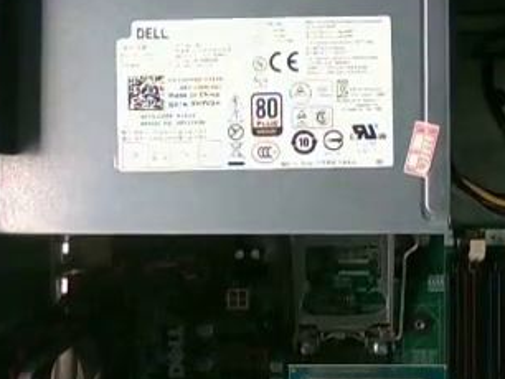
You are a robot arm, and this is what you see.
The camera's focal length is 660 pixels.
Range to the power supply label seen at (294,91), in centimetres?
18.4

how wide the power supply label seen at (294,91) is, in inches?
1.7

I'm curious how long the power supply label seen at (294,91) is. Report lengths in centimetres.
7.7

